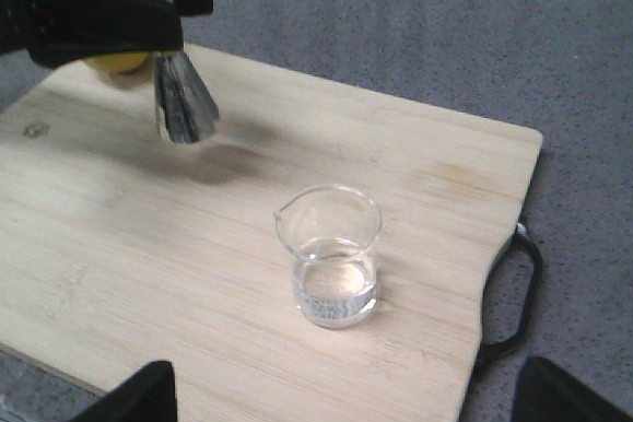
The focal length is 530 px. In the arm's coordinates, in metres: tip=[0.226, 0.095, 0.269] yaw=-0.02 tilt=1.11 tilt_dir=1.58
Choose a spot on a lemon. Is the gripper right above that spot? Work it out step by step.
Lemon: at (120, 66)
Spot straight below the gripper: below the picture
Error right in the picture ~ -0.177 m
Error up in the picture ~ 0.333 m
Picture right, in the arm's axes = (cos(yaw), sin(yaw)) = (cos(-0.02), sin(-0.02)) = (1.000, -0.020)
Picture up, in the arm's axes = (-sin(yaw), cos(yaw)) = (0.020, 1.000)
Move = error right * picture right + error up * picture up = -0.177 * (1.000, -0.020) + 0.333 * (0.020, 1.000) = (-0.170, 0.337) m
Goal = tip + move = (0.226, 0.095) + (-0.170, 0.337) = (0.056, 0.432) m
Length of the move = sqrt((-0.170)**2 + 0.337**2) = 0.377 m
Lined up (within 0.02 m)? 0.377 >= 0.02, so no
